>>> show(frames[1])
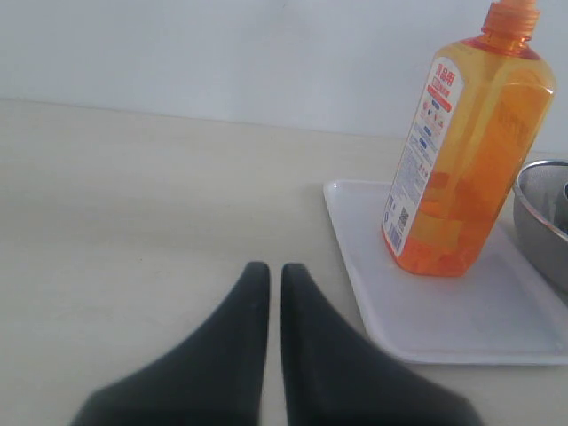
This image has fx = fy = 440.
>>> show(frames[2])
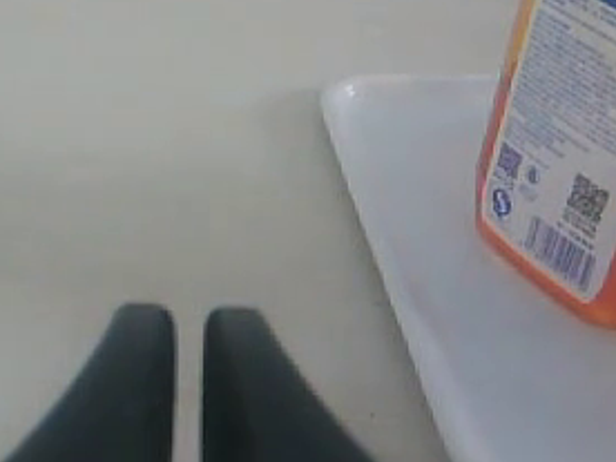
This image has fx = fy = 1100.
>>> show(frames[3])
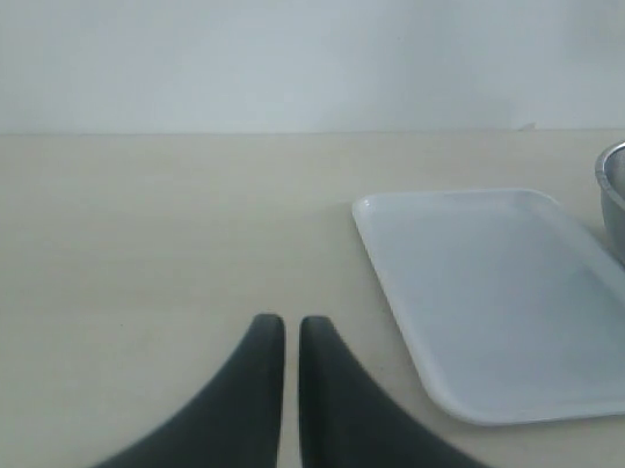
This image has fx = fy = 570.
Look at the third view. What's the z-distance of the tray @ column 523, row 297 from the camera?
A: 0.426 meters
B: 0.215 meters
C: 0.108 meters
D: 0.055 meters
A

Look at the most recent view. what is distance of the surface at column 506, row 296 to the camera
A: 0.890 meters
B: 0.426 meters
B

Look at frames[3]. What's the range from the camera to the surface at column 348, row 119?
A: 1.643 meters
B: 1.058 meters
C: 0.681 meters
C

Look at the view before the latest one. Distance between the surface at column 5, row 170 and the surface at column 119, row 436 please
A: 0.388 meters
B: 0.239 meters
A

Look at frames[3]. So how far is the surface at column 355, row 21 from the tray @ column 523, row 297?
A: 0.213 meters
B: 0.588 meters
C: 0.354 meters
C

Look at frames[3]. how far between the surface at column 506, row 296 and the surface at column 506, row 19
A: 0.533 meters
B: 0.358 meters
B

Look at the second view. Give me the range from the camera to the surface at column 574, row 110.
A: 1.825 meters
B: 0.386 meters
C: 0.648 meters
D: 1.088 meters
B

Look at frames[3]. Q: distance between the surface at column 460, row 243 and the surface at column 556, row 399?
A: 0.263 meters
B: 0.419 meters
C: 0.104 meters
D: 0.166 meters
D

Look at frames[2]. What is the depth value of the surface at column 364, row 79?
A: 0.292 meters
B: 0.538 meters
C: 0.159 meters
B

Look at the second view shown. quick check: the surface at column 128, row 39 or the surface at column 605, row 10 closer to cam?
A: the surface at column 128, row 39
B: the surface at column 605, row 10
B

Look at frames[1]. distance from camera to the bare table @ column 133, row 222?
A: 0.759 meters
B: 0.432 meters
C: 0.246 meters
B

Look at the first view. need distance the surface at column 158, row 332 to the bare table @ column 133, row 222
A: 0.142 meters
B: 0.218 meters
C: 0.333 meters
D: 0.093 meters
A

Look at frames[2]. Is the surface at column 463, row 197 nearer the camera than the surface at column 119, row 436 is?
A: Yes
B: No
B

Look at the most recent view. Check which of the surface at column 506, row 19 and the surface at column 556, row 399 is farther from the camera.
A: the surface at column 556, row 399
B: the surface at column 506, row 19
B

